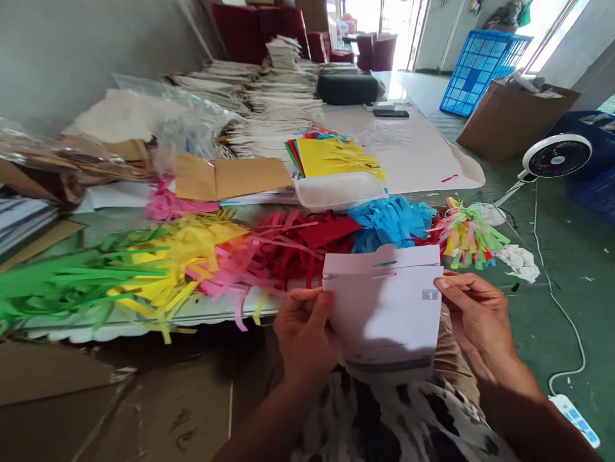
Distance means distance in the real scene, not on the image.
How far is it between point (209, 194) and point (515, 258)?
665 mm

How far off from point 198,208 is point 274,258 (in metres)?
0.282

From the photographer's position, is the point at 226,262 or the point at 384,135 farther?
the point at 384,135

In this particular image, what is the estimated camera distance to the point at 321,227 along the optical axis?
42.8 cm

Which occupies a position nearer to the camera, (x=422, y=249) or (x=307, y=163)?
(x=422, y=249)

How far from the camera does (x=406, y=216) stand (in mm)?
406

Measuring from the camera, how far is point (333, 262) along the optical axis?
0.753 feet

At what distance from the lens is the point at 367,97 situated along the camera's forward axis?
0.952 meters

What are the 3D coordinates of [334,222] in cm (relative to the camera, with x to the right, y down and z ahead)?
(5.8, -2.4, 43.7)

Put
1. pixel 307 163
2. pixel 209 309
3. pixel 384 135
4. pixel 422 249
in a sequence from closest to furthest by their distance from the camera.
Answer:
pixel 422 249 < pixel 209 309 < pixel 307 163 < pixel 384 135

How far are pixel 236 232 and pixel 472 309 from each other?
419 mm

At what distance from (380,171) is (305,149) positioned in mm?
217

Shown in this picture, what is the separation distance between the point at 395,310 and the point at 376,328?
0.149 ft

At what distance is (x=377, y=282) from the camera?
23.8cm

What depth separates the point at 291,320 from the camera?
0.253m

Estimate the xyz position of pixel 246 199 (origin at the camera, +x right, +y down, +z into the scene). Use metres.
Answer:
(-0.141, -0.101, 0.559)

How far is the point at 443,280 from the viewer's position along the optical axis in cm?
21.5

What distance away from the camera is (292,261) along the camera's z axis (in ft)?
1.299

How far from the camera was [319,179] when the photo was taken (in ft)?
1.621

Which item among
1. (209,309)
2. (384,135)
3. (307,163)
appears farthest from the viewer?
(384,135)

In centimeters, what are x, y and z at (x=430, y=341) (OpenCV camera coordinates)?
(17.4, 21.4, 25.5)

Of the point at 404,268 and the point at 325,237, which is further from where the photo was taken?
the point at 325,237

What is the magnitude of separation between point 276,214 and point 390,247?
0.350 m
